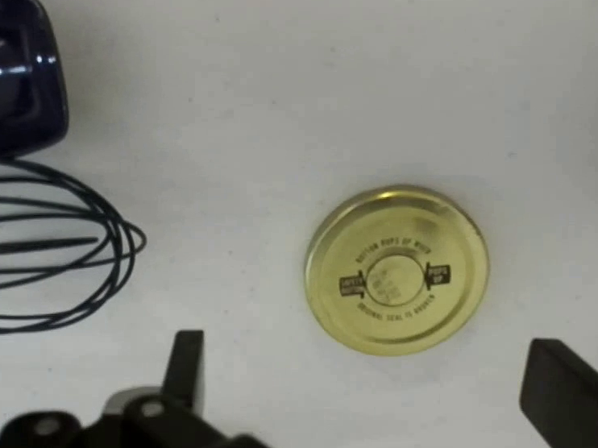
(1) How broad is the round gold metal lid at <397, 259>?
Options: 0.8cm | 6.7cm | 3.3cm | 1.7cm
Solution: 6.7cm
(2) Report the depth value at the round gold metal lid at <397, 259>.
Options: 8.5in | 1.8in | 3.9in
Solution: 8.5in
